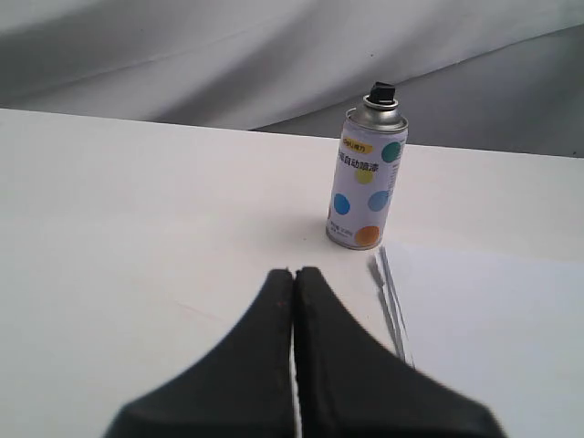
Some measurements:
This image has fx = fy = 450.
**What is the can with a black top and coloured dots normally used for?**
Spraying paint

**quick check: the surface at column 419, row 280 or the surface at column 404, row 192 closer to cam?**
the surface at column 419, row 280

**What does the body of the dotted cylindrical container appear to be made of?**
The body of the container appears to be made of metal.

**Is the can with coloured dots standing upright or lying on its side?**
The can is standing upright.

**What's the camera's distance to the surface at column 419, row 306? No need to be exact. Say it as you would aloud.**
thirty-eight centimetres

